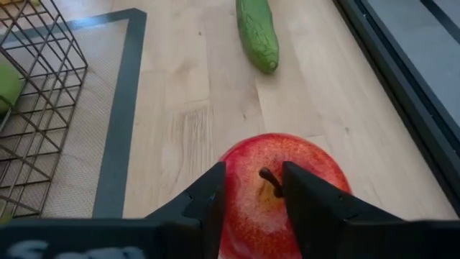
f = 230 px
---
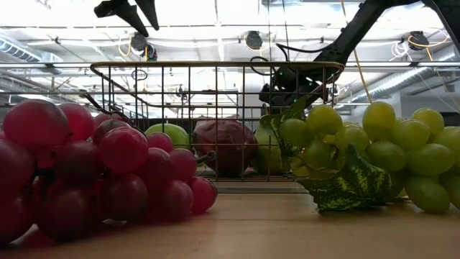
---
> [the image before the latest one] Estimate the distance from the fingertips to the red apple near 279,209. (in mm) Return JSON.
{"answer_mm": 21}
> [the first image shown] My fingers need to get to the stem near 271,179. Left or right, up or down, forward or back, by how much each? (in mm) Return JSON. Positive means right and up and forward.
{"right_mm": 8, "up_mm": -1, "forward_mm": -6}
